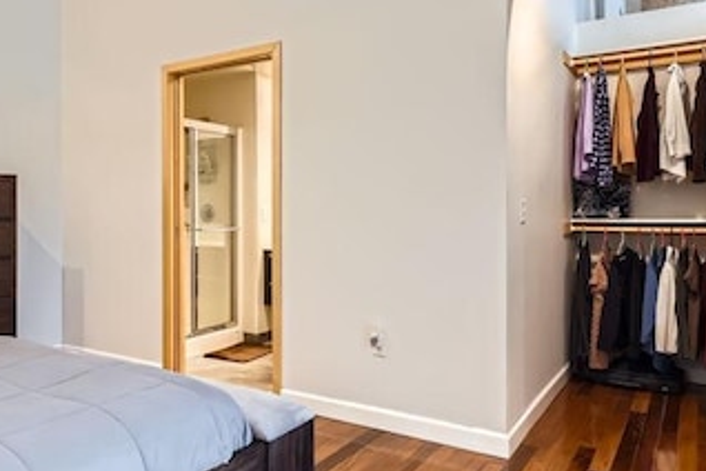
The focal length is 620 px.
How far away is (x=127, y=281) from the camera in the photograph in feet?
12.6

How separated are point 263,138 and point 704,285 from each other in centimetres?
318

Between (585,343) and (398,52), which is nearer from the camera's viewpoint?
(398,52)

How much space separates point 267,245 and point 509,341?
276 cm

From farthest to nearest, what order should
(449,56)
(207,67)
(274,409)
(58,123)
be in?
(58,123), (207,67), (449,56), (274,409)

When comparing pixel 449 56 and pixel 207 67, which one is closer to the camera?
pixel 449 56

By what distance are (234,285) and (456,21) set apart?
301 centimetres

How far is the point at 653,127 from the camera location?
4.02 m

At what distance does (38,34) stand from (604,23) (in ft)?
12.6

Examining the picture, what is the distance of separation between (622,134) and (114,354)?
11.4ft

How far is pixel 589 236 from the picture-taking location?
14.0 feet

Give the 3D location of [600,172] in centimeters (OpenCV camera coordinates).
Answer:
(145, -38, 403)

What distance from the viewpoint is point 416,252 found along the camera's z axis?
9.68ft

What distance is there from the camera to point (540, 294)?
342cm

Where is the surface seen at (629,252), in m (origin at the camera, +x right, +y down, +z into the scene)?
(1.61, 0.10, 4.04)

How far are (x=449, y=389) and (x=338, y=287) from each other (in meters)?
0.71

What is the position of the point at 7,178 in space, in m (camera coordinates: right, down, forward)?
(-2.05, -0.34, 3.35)

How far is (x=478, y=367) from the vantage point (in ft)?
9.26

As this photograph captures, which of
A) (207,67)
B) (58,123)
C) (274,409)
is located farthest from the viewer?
(58,123)

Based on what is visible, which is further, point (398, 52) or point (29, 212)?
point (29, 212)

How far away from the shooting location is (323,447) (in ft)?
9.06

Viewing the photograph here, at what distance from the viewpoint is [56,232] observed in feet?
13.5

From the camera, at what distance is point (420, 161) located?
2920 mm
